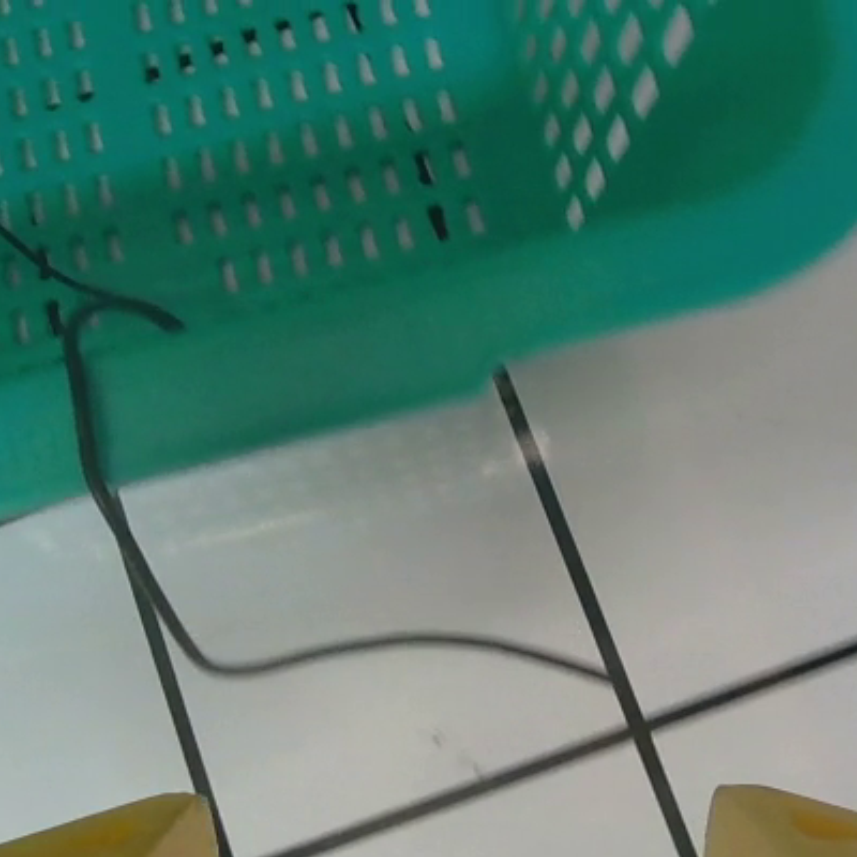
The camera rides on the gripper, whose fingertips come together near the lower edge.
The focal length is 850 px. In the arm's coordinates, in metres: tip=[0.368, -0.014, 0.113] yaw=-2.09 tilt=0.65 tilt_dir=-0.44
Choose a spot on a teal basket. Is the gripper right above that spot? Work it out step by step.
Teal basket: pixel (382, 198)
Where the gripper would land: (484, 755)
Offset right in the image ≈ -0.022 m
Offset up in the image ≈ 0.135 m
Image right, in the arm's axes = (cos(yaw), sin(yaw)) = (cos(-2.09), sin(-2.09)) = (-0.496, -0.868)
Image up, in the arm's axes = (-sin(yaw), cos(yaw)) = (0.868, -0.496)
Move = offset right × image right + offset up × image up = -0.022 × (-0.496, -0.868) + 0.135 × (0.868, -0.496) = (0.128, -0.048) m
New position = tip + move = (0.368, -0.014) + (0.128, -0.048) = (0.496, -0.062) m
Length of the move = √(0.128² + (-0.048)²) = 0.137 m
Lined up (within 0.02 m)? 0.137 ≥ 0.02, so no
